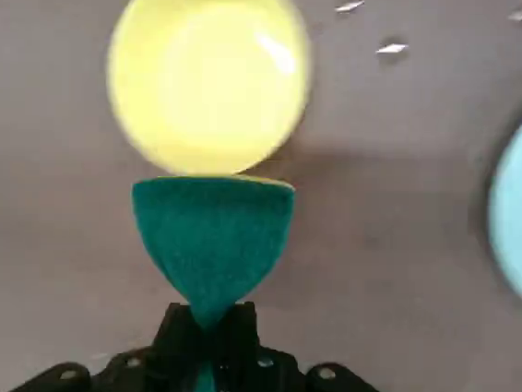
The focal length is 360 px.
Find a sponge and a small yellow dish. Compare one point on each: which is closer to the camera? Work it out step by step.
Sponge: pixel (214, 232), depth ≈ 12.9 cm
Small yellow dish: pixel (207, 77), depth ≈ 24.4 cm
Depths: 12.9 < 24.4
Answer: sponge
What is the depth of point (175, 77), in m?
0.248
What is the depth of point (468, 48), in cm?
20.9
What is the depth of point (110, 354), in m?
0.345
